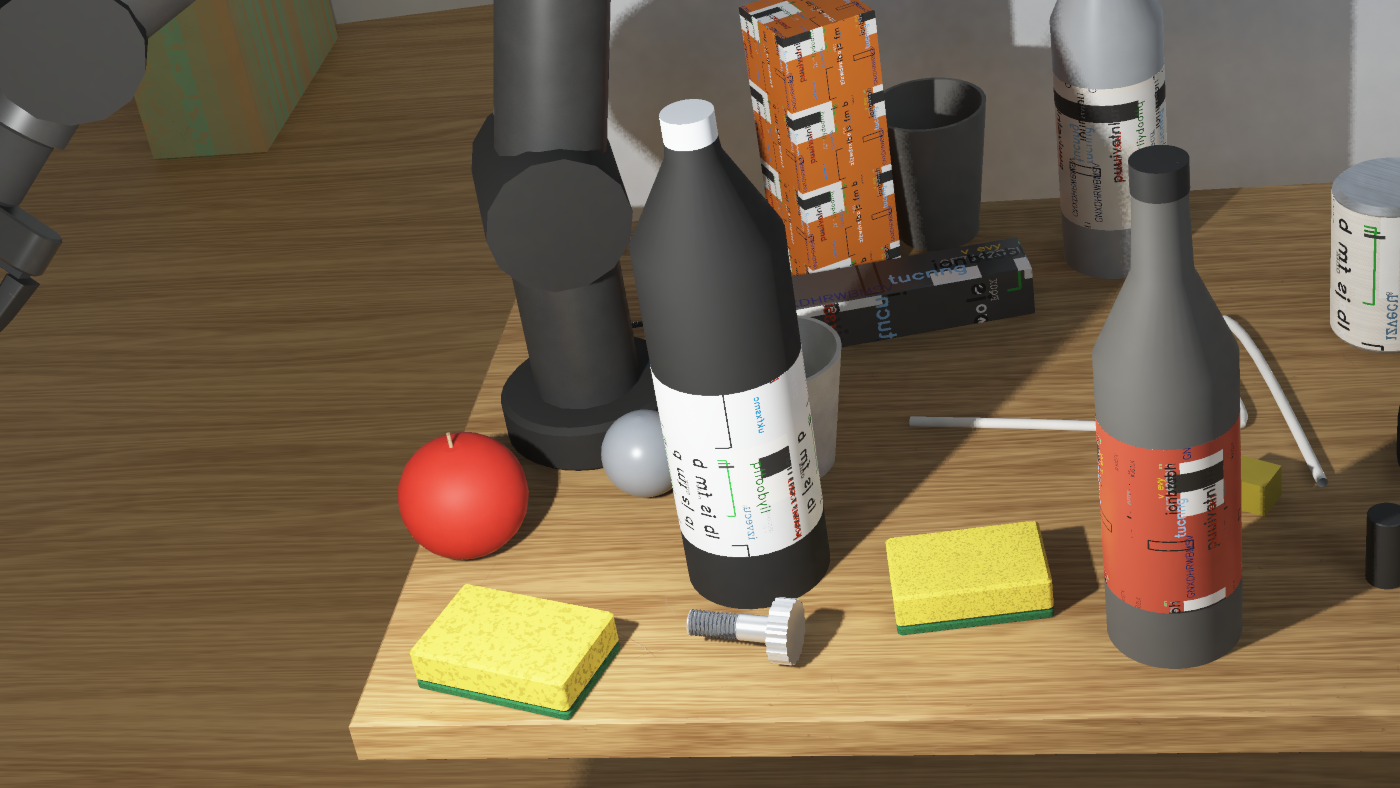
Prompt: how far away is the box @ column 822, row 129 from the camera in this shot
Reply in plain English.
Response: In this image, the depth of the box @ column 822, row 129 is roughly 1.57 m.

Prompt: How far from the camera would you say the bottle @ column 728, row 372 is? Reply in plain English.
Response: The depth of the bottle @ column 728, row 372 is 1.26 m.

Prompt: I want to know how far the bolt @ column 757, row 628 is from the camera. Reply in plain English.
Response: The distance between the lens and the bolt @ column 757, row 628 is 1.30 m.

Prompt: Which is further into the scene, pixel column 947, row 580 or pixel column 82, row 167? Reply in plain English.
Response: Of pixel column 947, row 580 and pixel column 82, row 167, the more distant from the viewpoint is pixel column 82, row 167.

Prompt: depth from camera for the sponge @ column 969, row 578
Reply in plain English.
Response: The sponge @ column 969, row 578 sits 1.30 m from the camera.

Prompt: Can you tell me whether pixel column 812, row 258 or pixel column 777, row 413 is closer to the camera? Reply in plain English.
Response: Of pixel column 812, row 258 and pixel column 777, row 413, the one in front from the camera's view is pixel column 777, row 413.

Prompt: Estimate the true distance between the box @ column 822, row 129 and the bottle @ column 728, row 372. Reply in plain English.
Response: A string stretched from the box @ column 822, row 129 to the bottle @ column 728, row 372 would measure 0.37 m.

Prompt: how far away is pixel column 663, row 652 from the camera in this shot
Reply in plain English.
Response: In camera coordinates, pixel column 663, row 652 has a depth of 1.33 m.

